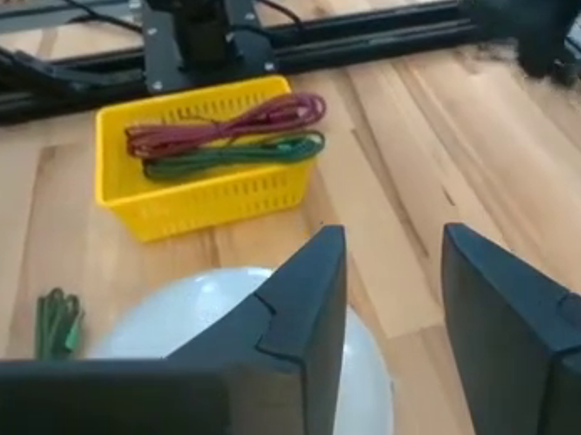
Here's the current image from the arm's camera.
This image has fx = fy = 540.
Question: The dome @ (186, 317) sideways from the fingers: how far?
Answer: Left: 60 mm

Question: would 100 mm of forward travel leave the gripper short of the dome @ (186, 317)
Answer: Nope

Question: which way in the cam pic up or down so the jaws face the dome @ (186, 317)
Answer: Down

